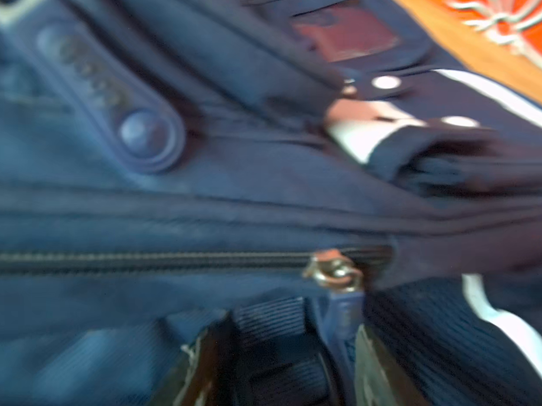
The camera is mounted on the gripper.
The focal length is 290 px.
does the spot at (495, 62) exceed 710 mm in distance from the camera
no
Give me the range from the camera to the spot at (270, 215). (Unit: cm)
The spot at (270, 215) sits about 8.1 cm away.
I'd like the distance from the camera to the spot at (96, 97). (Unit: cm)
Its depth is about 6.2 cm.
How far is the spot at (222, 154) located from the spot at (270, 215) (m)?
0.020 m or so.
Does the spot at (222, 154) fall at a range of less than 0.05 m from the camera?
no
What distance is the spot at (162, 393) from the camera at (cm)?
Depth: 7.1 cm.
